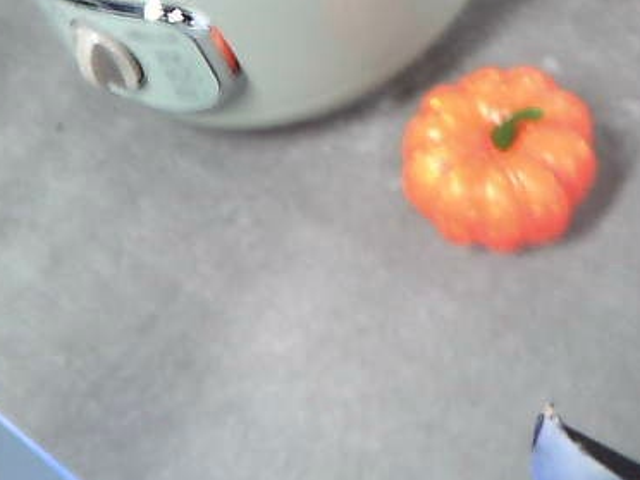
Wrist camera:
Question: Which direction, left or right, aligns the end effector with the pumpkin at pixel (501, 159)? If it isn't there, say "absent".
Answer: right

